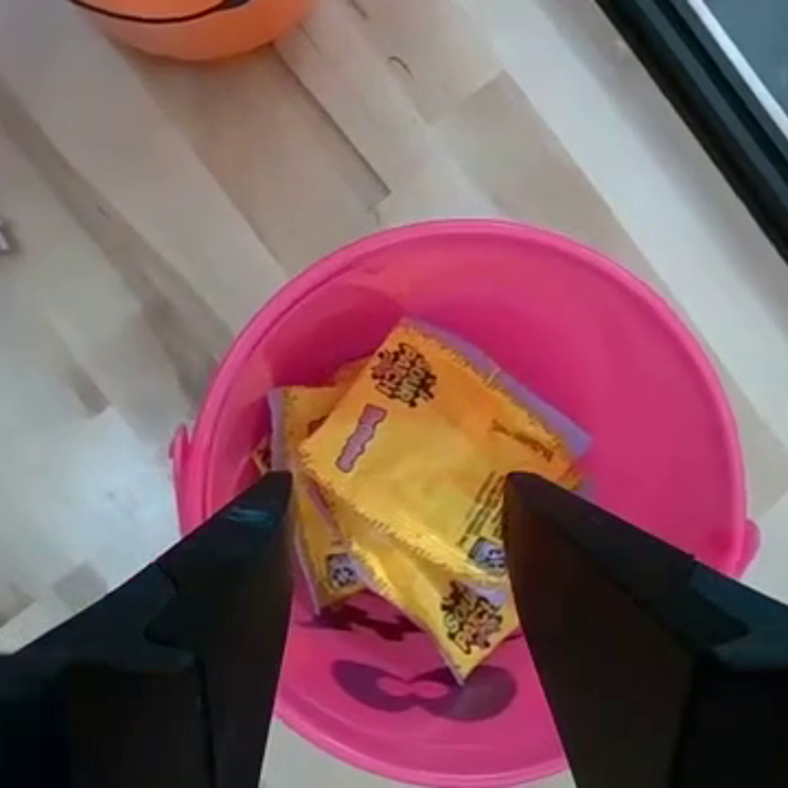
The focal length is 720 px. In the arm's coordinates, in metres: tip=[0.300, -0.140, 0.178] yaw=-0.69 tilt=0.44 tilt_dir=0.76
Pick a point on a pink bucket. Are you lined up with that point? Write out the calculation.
Pink bucket: pixel (649, 416)
Spot straight below the gripper: (360, 476)
Offset right in the image: about 0.084 m
Offset up in the image: about 0.020 m
Image right, in the arm's axes = (cos(yaw), sin(yaw)) = (cos(-0.69), sin(-0.69)) = (0.771, -0.637)
Image up, in the arm's axes = (-sin(yaw), cos(yaw)) = (0.637, 0.771)
Move = offset right * image right + offset up * image up = 0.084 * (0.771, -0.637) + 0.020 * (0.637, 0.771) = (0.078, -0.038) m
Goal = tip + move = (0.300, -0.140) + (0.078, -0.038) = (0.378, -0.178) m
Length of the move = sqrt(0.078^2 + (-0.038)^2) = 0.087 m
Lined up (within 0.02 m)? 0.087 >= 0.02, so no
